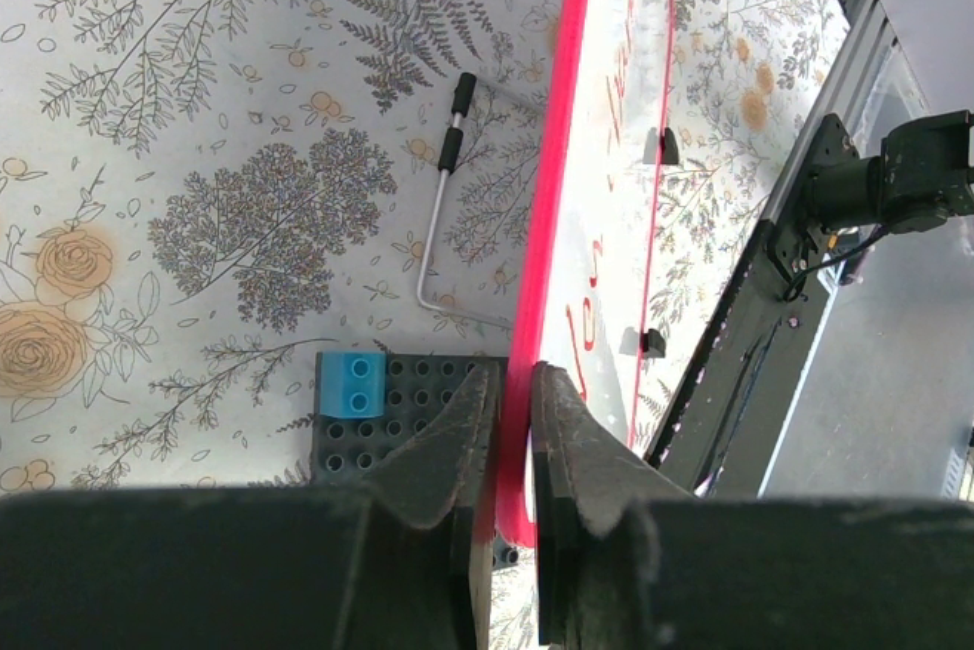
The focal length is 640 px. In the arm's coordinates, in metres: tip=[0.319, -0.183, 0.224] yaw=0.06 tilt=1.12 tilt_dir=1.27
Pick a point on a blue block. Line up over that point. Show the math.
Blue block: at (351, 369)
Where the gripper would land: (278, 381)
Offset right in the image ~ 0.027 m
Offset up in the image ~ 0.006 m
Image right, in the arm's axes = (cos(yaw), sin(yaw)) = (cos(0.06), sin(0.06)) = (0.998, 0.060)
Image up, in the arm's axes = (-sin(yaw), cos(yaw)) = (-0.060, 0.998)
Move = offset right * image right + offset up * image up = 0.027 * (0.998, 0.060) + 0.006 * (-0.060, 0.998) = (0.027, 0.008) m
Goal = tip + move = (0.319, -0.183) + (0.027, 0.008) = (0.346, -0.175) m
Length of the move = sqrt(0.027**2 + 0.008**2) = 0.028 m
Already lined up (within 0.02 m)? 0.028 >= 0.02, so no
